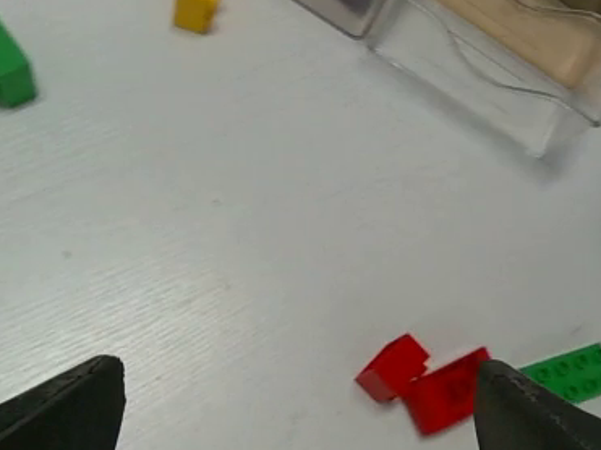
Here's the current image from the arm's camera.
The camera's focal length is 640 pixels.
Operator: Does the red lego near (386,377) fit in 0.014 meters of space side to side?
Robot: No
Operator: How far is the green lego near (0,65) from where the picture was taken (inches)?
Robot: 13.2 inches
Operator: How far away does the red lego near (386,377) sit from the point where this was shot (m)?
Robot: 0.349 meters
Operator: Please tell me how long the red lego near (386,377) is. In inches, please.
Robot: 1.6 inches
